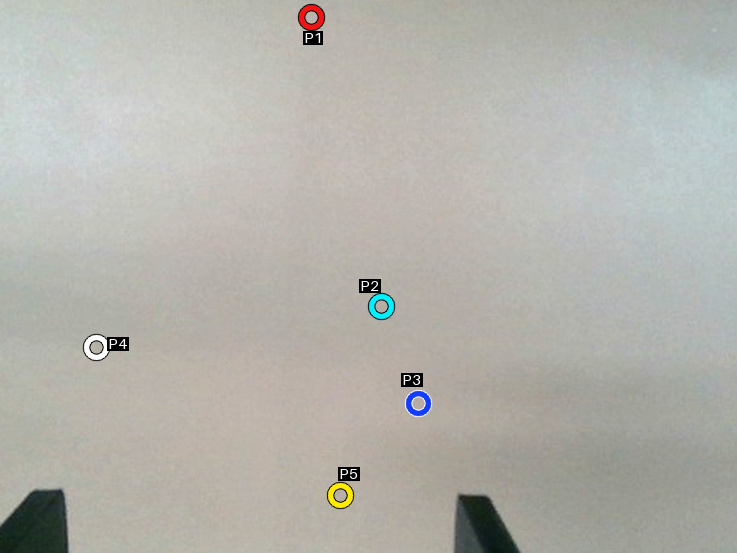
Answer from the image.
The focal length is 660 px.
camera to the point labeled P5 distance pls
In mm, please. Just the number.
607
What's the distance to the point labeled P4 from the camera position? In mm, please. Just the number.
577
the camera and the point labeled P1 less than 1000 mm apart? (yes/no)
yes
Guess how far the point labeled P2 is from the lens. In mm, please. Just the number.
593
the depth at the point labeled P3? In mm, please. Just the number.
604
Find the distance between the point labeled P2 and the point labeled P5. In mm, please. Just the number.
179
